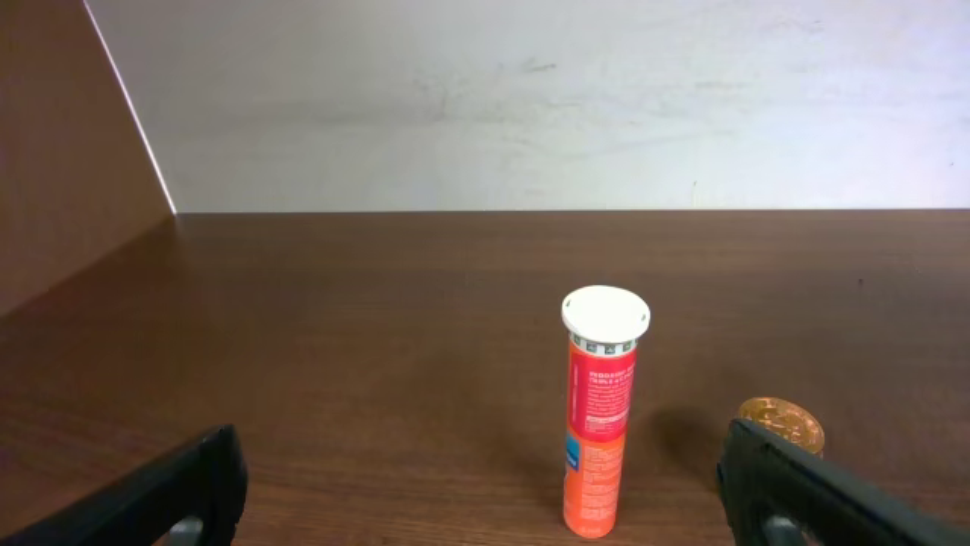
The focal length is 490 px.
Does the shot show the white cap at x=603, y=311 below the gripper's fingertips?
No.
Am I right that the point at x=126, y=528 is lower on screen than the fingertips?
Yes.
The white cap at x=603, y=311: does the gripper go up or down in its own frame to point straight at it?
Move the gripper down.
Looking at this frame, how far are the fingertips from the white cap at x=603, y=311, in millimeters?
105 millimeters from the fingertips.
